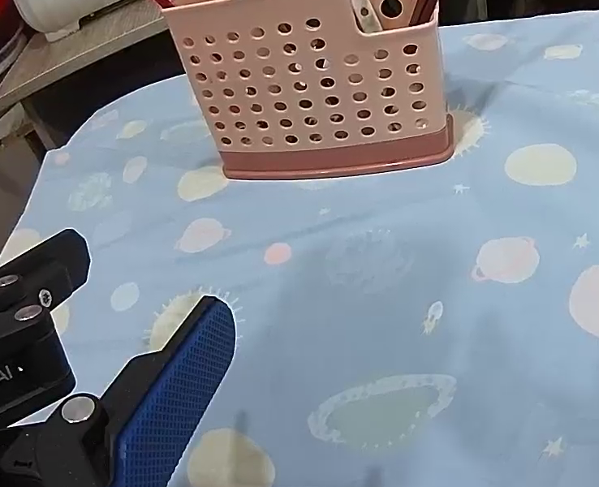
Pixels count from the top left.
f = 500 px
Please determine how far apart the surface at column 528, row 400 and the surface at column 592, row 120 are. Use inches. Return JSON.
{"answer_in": 8.9}
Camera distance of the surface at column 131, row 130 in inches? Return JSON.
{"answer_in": 20.4}
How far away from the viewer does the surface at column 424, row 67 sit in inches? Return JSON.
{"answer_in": 11.7}
